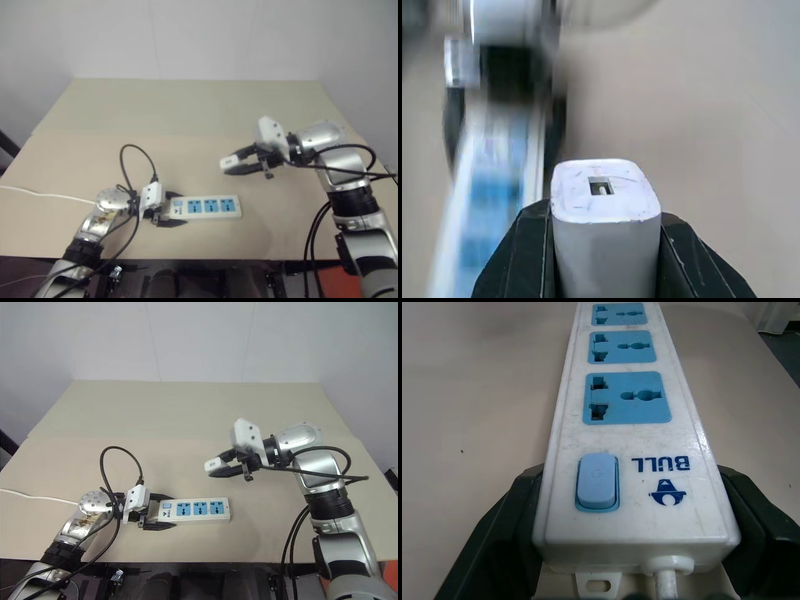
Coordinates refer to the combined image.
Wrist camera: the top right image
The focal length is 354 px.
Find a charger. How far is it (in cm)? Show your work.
Pixel: (603, 236)
Edges: (558, 272), (655, 270)
Apparent span = √((655 − 558)² + (272 − 270)²) = 97 px
Real span ≈ 2.0 cm
Distance = focal length × real span / apparent span = 354 × 2.0 / 97 = 7.3 cm
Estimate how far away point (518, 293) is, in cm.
6.0
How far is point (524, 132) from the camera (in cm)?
23.3
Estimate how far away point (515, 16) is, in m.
0.192
